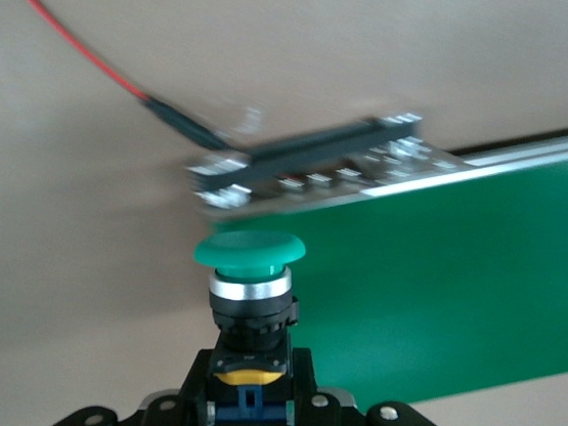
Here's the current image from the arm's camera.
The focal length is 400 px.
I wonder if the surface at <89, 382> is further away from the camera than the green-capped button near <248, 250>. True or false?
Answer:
True.
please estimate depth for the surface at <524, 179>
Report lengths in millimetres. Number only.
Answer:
200
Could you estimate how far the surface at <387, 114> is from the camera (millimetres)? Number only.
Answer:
249
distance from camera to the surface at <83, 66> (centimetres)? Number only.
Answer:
22.2
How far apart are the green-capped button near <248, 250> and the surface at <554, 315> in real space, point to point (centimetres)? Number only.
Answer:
20.9
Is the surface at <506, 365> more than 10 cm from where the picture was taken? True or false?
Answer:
True.
